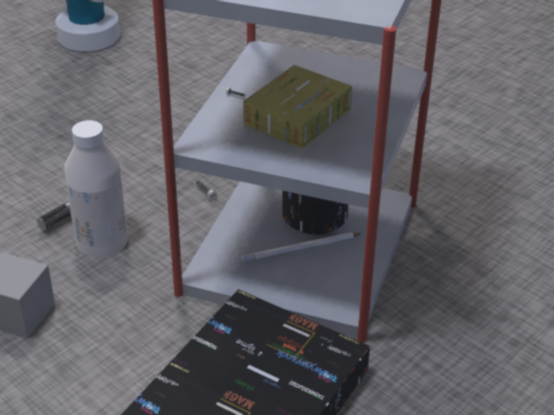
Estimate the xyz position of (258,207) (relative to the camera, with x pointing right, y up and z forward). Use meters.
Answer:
(-0.021, 0.000, 1.103)

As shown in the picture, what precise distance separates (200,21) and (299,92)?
1.899 feet

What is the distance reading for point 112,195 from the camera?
1018 mm

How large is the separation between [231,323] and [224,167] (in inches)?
5.98

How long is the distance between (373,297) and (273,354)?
0.14 m

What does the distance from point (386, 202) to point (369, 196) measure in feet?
0.84

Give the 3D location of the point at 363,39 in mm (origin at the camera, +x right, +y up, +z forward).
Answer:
(67, 130, 771)

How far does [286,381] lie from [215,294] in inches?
5.97

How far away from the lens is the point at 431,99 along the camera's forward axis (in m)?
1.31

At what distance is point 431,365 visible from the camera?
94.3cm

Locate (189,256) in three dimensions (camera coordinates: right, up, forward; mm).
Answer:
(-94, -52, 1061)

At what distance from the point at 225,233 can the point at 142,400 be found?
25.7cm

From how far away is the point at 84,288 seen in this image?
40.18 inches

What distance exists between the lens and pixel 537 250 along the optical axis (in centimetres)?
107.5

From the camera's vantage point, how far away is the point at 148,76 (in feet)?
4.43

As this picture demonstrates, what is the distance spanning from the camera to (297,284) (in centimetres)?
100.7

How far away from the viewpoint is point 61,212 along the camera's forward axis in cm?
108.9

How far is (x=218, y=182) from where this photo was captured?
116.4 cm
